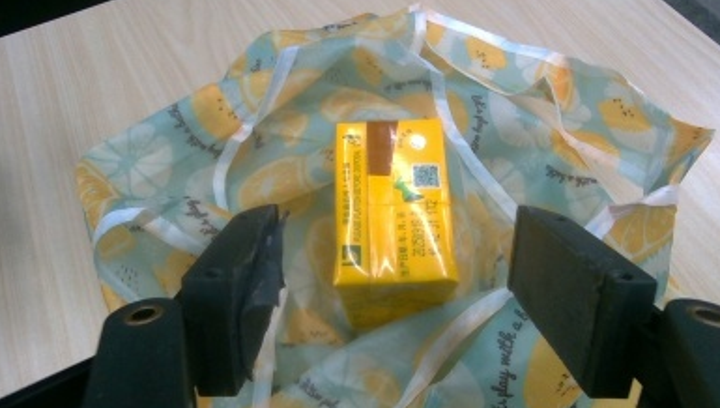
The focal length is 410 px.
Prompt: Need depth of the spot at pixel (618, 161) from the camera. Report lengths in centimetres. Reply in plain English.
Response: About 21.2cm.

Prompt: Is the yellow drink carton at (395, 208) less than 6.9cm out from the lens? Reply YES or NO.
Response: NO

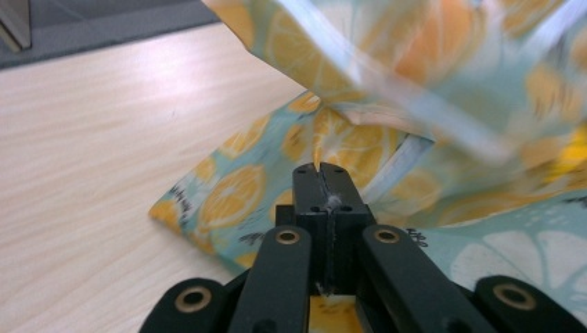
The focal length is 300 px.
Prompt: Need depth of the spot at pixel (194, 171) from the camera. Report lengths in centimetres. Reply in plain English.
Response: About 23.0cm.

Prompt: Is the fabric at (326, 139) less than 9cm out from the lens? Reply YES or NO.
Response: NO

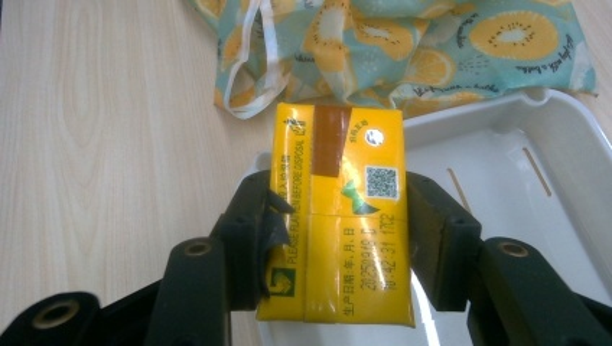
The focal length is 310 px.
Prompt: Need depth of the yellow drink carton at (335, 216) from the camera. Report lengths in centimetres. Reply in plain English.
Response: About 8.8cm.

Prompt: Is the spot at pixel (31, 121) less than 10cm out from the lens? Reply YES or NO.
Response: NO

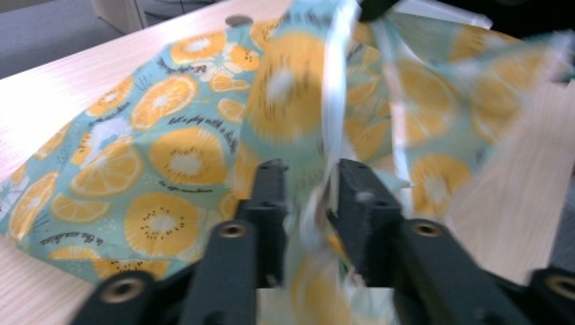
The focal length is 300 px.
Prompt: Need depth of the spot at pixel (120, 222) from the camera. Report lengths in centimetres. Reply in plain English.
Response: About 21.8cm.

Prompt: Is the spot at pixel (461, 222) less than 40cm out from the lens? Reply YES or NO.
Response: YES

